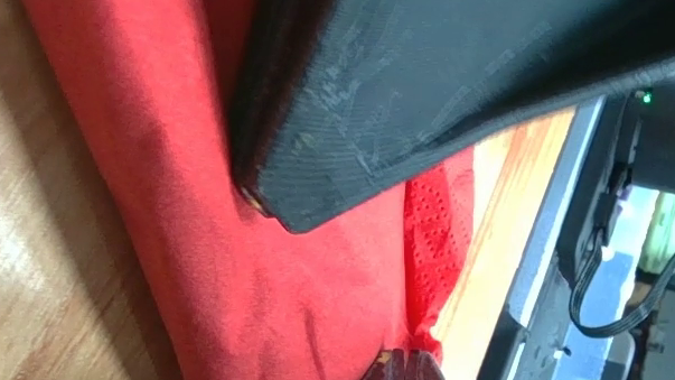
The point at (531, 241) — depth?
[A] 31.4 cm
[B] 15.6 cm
A
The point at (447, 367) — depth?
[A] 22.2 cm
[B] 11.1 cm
A
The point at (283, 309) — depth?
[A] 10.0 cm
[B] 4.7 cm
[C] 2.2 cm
A
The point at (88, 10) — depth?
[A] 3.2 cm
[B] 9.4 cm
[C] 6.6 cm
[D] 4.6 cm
C
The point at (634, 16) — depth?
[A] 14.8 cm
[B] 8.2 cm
B
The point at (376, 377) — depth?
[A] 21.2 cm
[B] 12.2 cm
B
